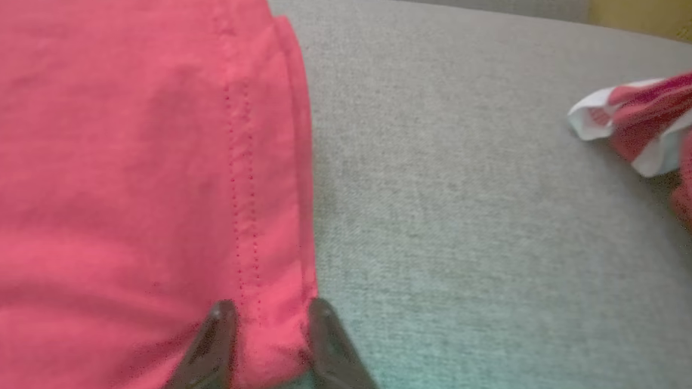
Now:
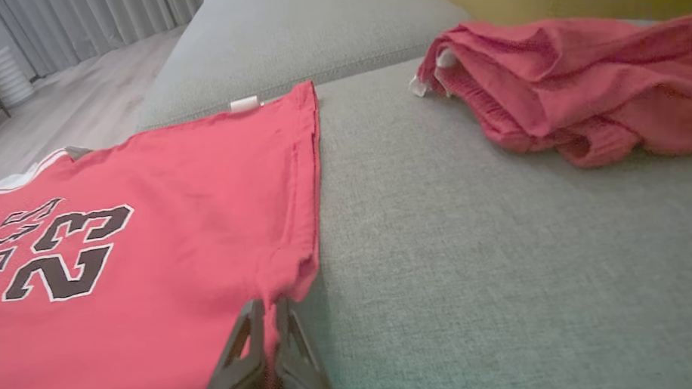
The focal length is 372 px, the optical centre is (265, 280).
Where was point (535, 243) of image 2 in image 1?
out of view
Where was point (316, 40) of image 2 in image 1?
out of view
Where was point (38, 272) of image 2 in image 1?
out of view
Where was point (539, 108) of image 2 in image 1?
out of view
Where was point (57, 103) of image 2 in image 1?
out of view
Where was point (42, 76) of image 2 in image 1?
out of view
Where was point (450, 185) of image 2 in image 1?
out of view
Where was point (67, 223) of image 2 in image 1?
out of view
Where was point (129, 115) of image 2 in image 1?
out of view
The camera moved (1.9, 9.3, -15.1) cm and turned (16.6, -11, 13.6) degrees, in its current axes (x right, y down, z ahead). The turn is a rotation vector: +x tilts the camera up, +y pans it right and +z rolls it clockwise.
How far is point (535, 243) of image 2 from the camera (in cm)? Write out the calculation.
Same point in image 1: out of view, so can't triangulate
Estimated depth: about 16.5 cm
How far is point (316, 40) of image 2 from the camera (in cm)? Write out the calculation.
Same point in image 1: out of view, so can't triangulate
Estimated depth: about 53.7 cm
